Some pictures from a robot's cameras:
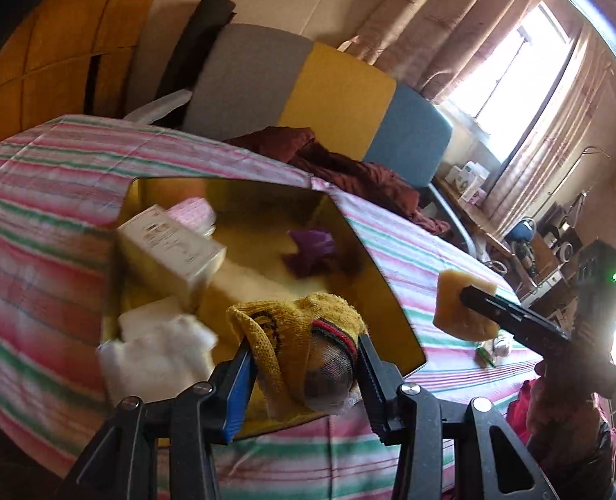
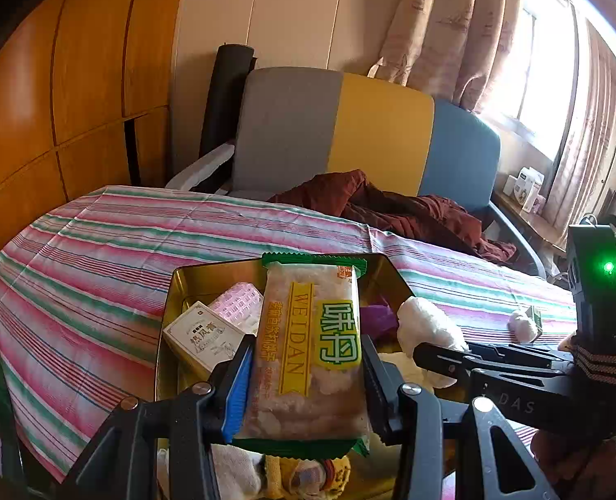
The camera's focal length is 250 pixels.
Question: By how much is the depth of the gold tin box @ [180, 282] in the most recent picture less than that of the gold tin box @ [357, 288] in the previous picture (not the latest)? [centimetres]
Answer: 4.1 centimeters.

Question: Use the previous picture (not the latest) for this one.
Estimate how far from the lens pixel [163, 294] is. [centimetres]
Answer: 19.5 centimeters.

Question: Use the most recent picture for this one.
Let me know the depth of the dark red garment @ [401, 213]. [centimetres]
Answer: 59.5 centimeters.

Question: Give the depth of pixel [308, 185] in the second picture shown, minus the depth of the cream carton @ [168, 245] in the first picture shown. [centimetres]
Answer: 42.6 centimeters.

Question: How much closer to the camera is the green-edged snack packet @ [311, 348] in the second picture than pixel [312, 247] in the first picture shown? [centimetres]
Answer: 20.5 centimeters.

